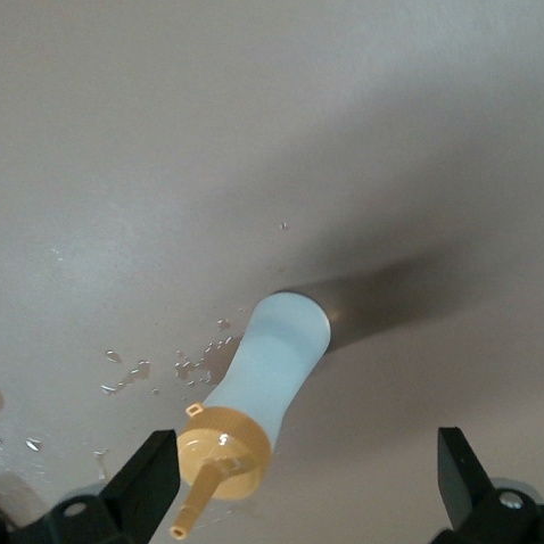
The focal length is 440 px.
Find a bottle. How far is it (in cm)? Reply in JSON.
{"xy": [228, 437], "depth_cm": 23.8}
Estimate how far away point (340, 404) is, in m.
0.41
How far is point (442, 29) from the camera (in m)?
0.28
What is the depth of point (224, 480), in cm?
24.3
